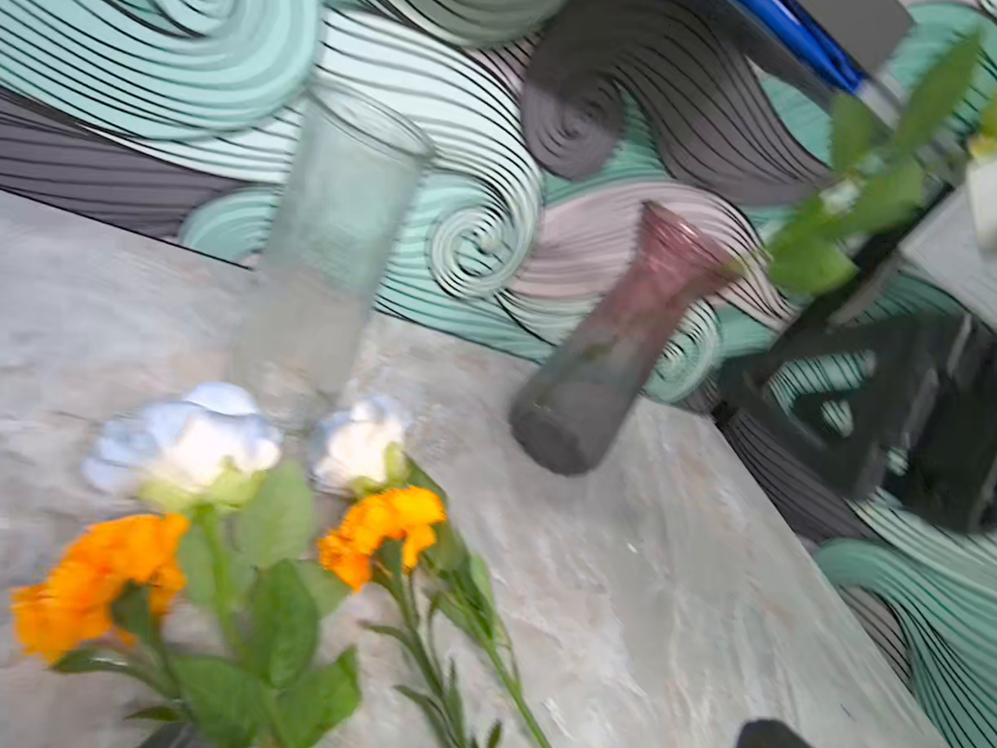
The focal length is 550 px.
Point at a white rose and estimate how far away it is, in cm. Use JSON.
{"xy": [358, 442], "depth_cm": 35.4}
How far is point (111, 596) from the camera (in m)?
0.229
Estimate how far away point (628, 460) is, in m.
0.631
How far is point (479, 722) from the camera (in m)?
0.320
